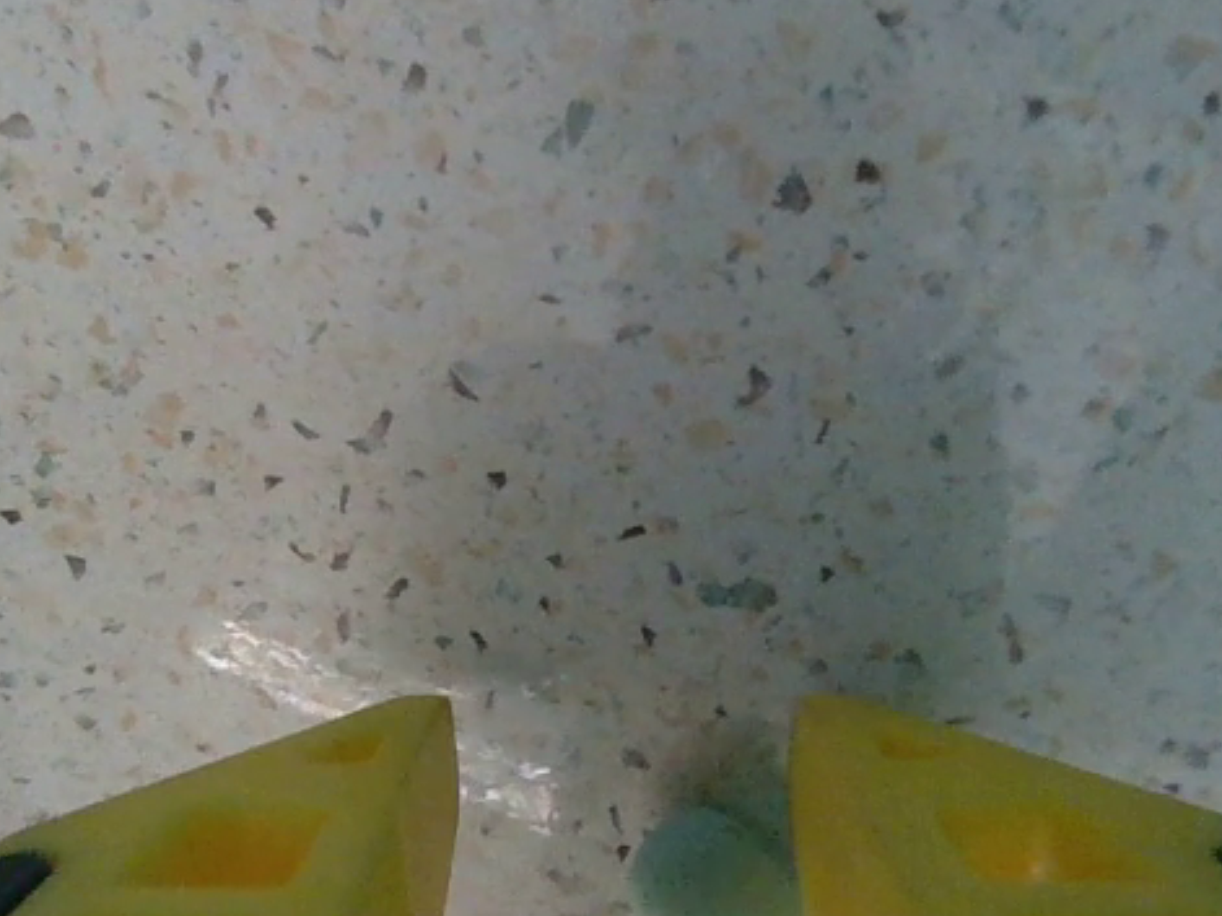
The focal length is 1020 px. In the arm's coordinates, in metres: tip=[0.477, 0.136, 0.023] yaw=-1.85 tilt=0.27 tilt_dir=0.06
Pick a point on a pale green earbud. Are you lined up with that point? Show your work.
Pale green earbud: at (712, 883)
Where the gripper would land: (628, 696)
Gap right in the picture ≈ 0.008 m
Gap up in the picture ≈ -0.013 m
Picture right, in the arm's axes = (cos(yaw), sin(yaw)) = (cos(-1.85), sin(-1.85)) = (-0.276, -0.961)
Picture up, in the arm's axes = (-sin(yaw), cos(yaw)) = (0.961, -0.276)
Move = gap right × picture right + gap up × picture up = 0.008 × (-0.276, -0.961) + (-0.013) × (0.961, -0.276) = (-0.015, -0.004) m
Target = tip + move = (0.477, 0.136) + (-0.015, -0.004) = (0.462, 0.132) m
Length of the move = √((-0.015)² + (-0.004)²) = 0.016 m
Lined up (within 0.02 m)? 0.016 < 0.02, so yes
